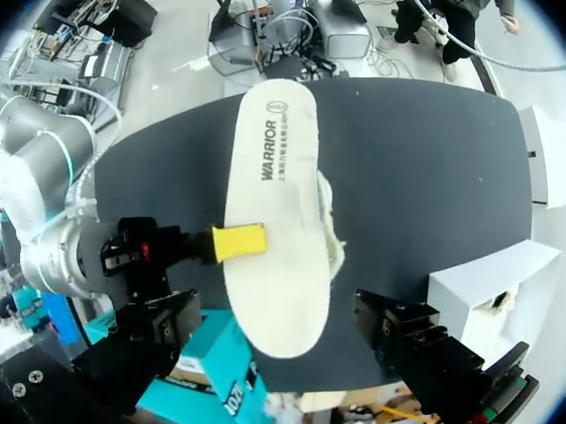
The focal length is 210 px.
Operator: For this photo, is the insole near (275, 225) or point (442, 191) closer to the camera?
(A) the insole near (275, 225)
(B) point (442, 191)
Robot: A
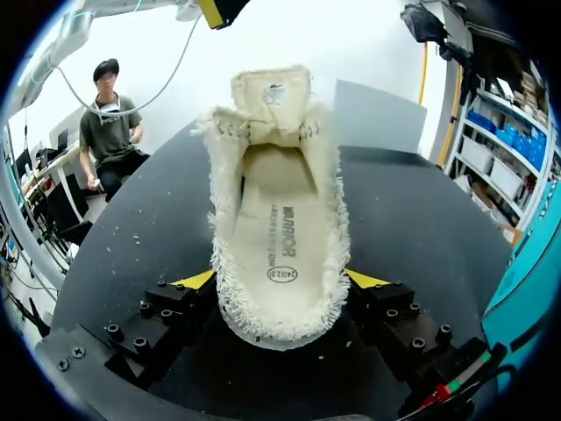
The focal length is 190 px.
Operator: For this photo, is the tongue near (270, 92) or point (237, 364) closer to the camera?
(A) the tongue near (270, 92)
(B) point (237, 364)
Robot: B
